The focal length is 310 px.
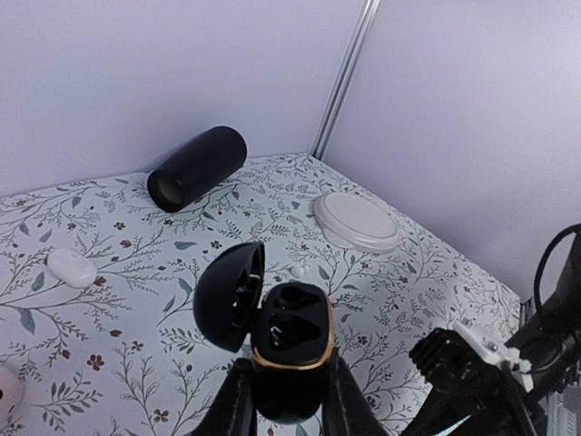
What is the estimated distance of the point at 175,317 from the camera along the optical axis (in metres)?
0.305

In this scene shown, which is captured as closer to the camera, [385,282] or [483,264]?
[385,282]

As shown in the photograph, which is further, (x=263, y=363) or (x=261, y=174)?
(x=261, y=174)

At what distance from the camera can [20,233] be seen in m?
0.303

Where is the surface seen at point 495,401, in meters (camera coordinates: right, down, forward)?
(0.134, 0.121, 0.143)

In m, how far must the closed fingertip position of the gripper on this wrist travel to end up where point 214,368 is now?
0.214

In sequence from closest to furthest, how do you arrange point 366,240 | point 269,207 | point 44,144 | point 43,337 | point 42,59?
point 43,337
point 42,59
point 44,144
point 366,240
point 269,207

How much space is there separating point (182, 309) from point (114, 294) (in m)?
0.079

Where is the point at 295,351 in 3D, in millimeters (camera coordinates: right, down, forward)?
(2, 35, 74)

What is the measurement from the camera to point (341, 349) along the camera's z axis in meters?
0.337

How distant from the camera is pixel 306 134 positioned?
2.807ft

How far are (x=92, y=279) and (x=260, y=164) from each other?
49.1cm

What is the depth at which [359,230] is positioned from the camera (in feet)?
1.770

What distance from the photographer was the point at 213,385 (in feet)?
0.831

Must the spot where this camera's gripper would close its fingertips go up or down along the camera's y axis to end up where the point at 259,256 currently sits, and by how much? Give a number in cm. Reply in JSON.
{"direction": "up", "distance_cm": 3.8}

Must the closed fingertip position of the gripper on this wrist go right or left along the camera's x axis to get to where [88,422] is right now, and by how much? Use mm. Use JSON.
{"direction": "left", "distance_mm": 164}

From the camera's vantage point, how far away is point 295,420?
0.080m

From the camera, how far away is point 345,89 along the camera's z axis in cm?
81.9

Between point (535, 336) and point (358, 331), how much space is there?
0.767 feet

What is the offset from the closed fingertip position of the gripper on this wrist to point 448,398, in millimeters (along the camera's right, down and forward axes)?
(114, 79, 78)

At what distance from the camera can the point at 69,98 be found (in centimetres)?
36.2

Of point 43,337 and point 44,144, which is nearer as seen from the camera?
point 43,337

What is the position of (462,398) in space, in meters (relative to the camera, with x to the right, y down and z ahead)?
(0.121, 0.128, 0.165)

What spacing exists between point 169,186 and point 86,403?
1.156ft

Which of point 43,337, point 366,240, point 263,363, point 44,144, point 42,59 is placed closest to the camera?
point 263,363

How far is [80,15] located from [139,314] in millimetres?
406

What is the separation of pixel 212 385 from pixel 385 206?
0.603 metres
